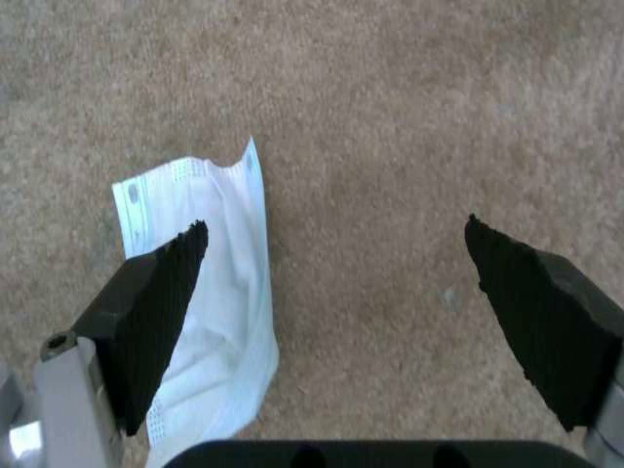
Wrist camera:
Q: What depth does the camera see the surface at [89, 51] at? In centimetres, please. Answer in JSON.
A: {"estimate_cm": 20.5}
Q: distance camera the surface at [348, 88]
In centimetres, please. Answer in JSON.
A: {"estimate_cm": 18.8}
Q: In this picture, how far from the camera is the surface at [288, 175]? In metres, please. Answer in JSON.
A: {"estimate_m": 0.183}
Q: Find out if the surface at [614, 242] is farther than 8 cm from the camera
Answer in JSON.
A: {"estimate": true}
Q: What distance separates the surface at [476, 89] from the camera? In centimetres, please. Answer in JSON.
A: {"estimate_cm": 18.0}
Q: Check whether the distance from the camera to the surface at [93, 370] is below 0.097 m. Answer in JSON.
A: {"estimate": true}
